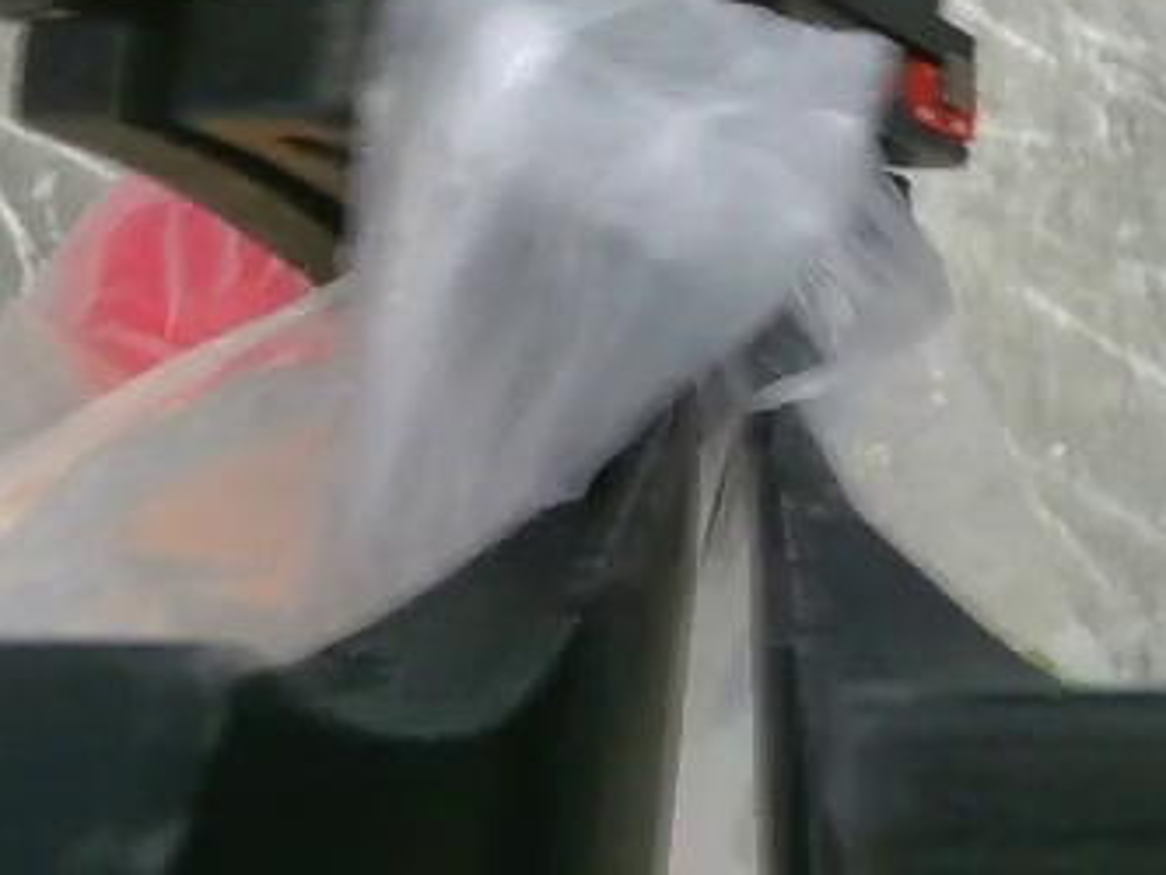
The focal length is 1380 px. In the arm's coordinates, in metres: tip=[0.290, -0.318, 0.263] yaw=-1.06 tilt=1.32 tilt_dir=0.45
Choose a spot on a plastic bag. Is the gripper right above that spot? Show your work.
Plastic bag: at (621, 155)
Spot straight below the gripper: (546, 710)
Error right in the image ~ -0.016 m, ignoring height (the point only appears right of the landing spot because of the viewpoint)
Error up in the image ~ 0.014 m
Image right, in the arm's axes = (cos(yaw), sin(yaw)) = (cos(-1.06), sin(-1.06)) = (0.489, -0.872)
Image up, in the arm's axes = (-sin(yaw), cos(yaw)) = (0.872, 0.489)
Move = error right * image right + error up * image up = -0.016 * (0.489, -0.872) + 0.014 * (0.872, 0.489) = (0.004, 0.021) m
New position = tip + move = (0.290, -0.318) + (0.004, 0.021) = (0.294, -0.297) m
Length of the move = sqrt(0.004**2 + 0.021**2) = 0.021 m
Lined up (within 0.02 m)? 0.021 >= 0.02, so no
